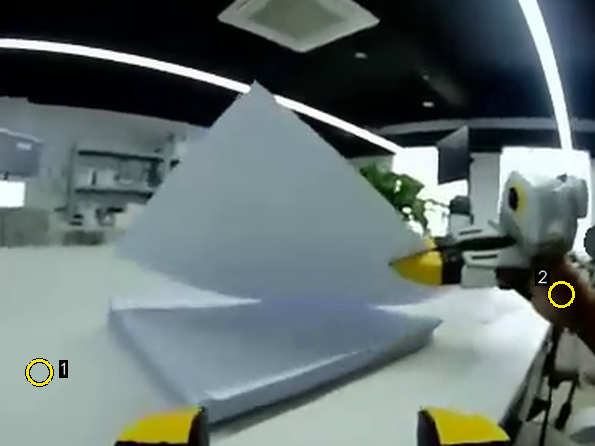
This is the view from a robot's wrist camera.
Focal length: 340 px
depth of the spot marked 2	247 mm
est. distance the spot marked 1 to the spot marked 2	446 mm
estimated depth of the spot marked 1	177 mm
